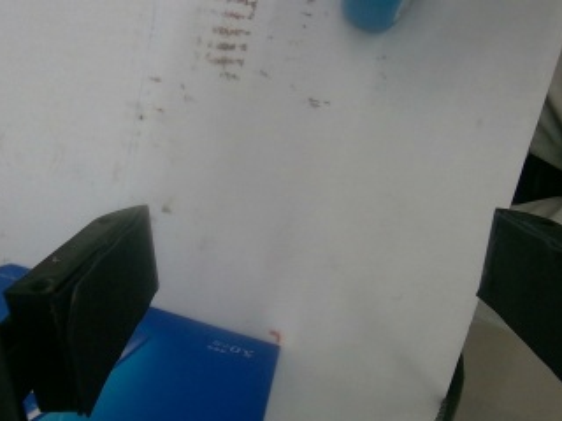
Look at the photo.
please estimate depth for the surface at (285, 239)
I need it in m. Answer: 0.301 metres.
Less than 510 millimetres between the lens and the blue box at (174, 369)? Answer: Yes.
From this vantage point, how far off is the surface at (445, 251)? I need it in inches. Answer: 11.5 inches.
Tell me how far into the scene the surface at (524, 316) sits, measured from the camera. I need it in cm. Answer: 8.0 centimetres.
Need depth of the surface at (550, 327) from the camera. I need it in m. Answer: 0.072 metres.
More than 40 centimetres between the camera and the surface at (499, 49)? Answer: No.
